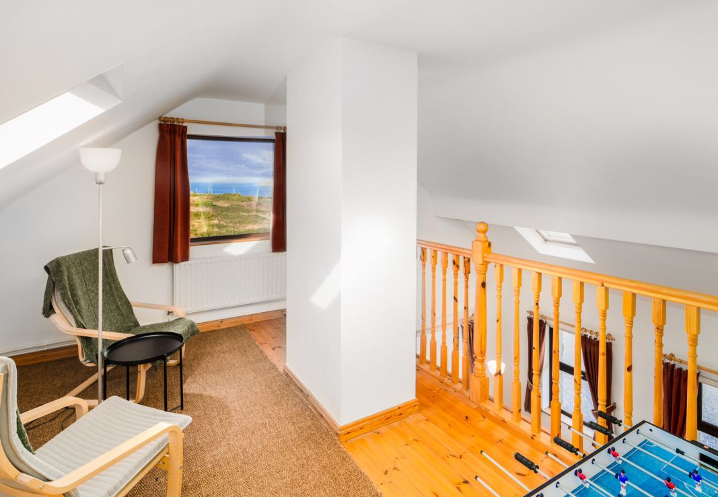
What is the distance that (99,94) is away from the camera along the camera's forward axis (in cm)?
207

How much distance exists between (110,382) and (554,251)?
4.46 meters

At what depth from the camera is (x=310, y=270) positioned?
2.84 meters

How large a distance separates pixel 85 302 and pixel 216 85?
1.96 m

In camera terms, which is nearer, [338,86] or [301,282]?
[338,86]

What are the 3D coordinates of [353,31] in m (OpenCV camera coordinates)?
(-0.03, -1.12, 2.28)

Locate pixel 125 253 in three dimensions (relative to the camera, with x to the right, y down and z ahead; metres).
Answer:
(-1.59, 0.04, 2.92)

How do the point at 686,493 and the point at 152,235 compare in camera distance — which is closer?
the point at 686,493

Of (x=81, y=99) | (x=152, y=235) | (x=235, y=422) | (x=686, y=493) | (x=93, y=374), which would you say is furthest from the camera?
(x=152, y=235)

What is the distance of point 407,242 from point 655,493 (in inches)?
68.6

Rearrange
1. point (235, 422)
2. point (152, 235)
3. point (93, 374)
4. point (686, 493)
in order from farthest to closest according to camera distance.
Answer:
1. point (152, 235)
2. point (93, 374)
3. point (235, 422)
4. point (686, 493)

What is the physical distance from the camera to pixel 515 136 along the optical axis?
10.9ft

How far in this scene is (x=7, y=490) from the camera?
141 centimetres

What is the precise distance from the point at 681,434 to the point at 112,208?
6081 mm

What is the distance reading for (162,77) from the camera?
2309mm

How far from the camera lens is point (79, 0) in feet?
3.20

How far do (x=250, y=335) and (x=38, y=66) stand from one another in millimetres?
3317

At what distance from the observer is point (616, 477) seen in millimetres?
1262

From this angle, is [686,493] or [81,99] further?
[81,99]

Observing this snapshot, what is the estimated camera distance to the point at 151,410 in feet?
6.57

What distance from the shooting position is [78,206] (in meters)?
3.65

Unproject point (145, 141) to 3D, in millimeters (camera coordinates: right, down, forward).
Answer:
(-1938, -966, 3938)

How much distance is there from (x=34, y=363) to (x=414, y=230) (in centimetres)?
329
